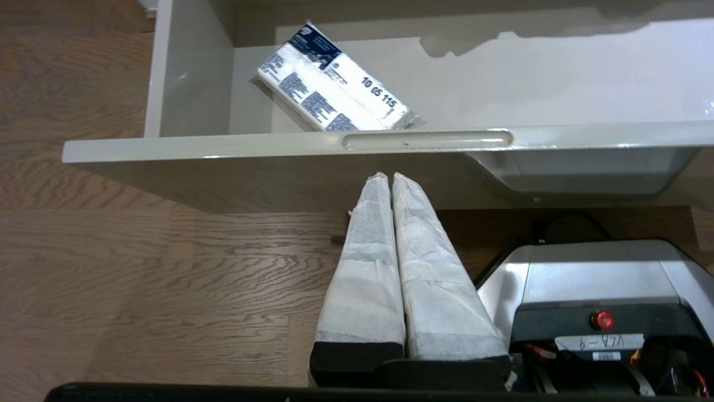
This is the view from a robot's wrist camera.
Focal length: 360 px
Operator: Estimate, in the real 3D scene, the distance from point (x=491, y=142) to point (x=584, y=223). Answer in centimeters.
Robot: It comes to 69.4 cm.
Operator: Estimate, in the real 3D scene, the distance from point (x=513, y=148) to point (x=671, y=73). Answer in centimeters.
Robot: It comes to 40.2 cm.
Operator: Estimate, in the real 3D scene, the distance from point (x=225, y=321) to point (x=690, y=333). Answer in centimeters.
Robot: It comes to 85.9 cm.
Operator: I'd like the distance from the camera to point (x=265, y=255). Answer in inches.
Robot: That's 33.8 in.
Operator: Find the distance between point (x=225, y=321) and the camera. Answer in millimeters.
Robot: 830 mm.
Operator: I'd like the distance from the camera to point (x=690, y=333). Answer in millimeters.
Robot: It's about 546 mm away.
